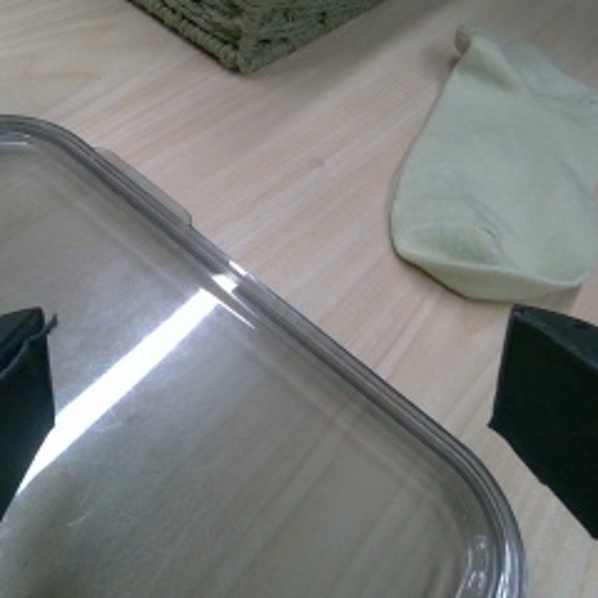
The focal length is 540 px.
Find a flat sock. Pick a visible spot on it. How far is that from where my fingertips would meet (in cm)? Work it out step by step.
Where the fingertips would meet: at (271, 329), depth ≈ 11.2 cm
Flat sock: at (507, 175), depth ≈ 22.3 cm
Ahead = object depth - fingertip depth = 22.3 - 11.2 = 11.1 cm
Right of the fingertips ≈ 10.9 cm
Down from the fingertips ≈ -5.8 cm
Straight-line distance = √(ahead² + right² + down²) = √(11.1² + 10.9² + (-5.8)²) = 16.6 cm
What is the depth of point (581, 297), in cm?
19.2
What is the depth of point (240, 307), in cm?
16.1
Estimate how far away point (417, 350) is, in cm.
16.5
